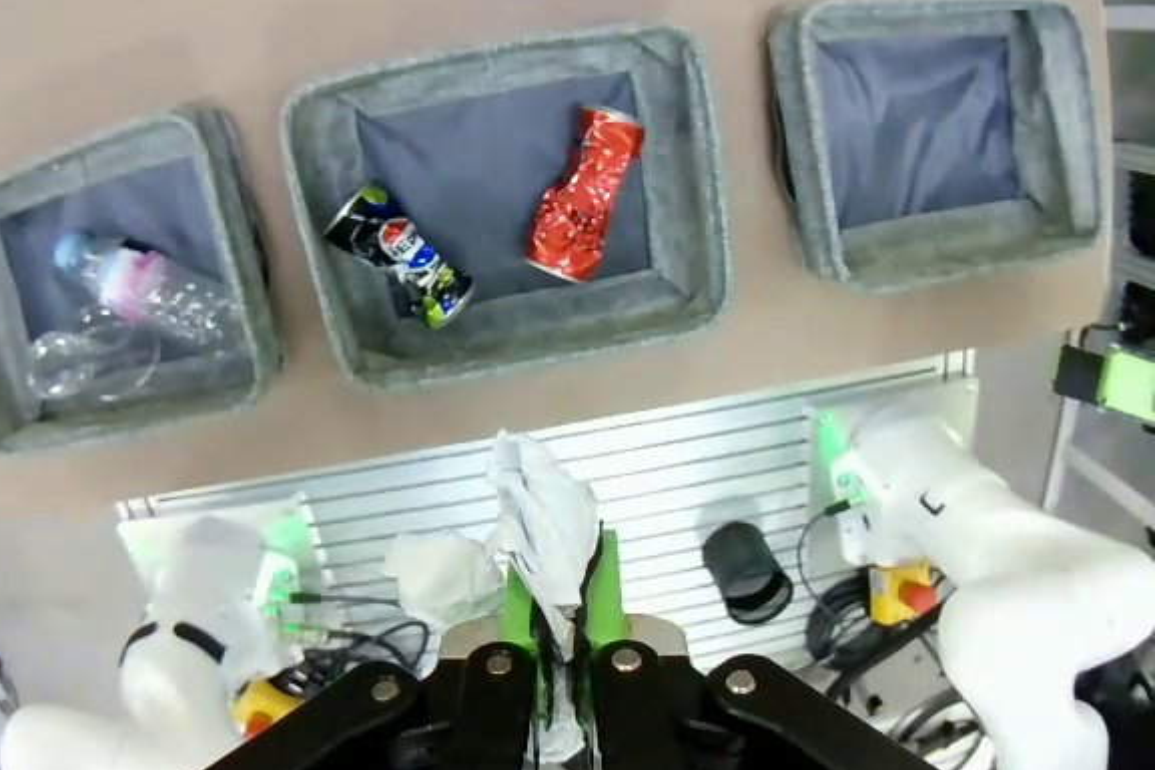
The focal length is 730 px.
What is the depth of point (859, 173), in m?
0.54
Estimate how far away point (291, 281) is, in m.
0.55
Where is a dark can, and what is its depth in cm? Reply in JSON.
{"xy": [398, 253], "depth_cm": 50.5}
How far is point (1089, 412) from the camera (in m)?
1.63
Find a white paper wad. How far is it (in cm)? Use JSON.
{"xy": [536, 508], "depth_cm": 13.1}
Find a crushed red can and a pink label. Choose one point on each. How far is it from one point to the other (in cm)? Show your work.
Crushed red can: at (584, 191), depth ~ 49.7 cm
Pink label: at (121, 273), depth ~ 49.2 cm
Difference across the image ~ 35.3 cm
Depth difference = 49.7 - 49.2 = 0.5 cm
Straight-line distance = sqrt(difference across the image**2 + depth difference**2) = sqrt(35.3**2 + 0.5**2) = 35.3 cm
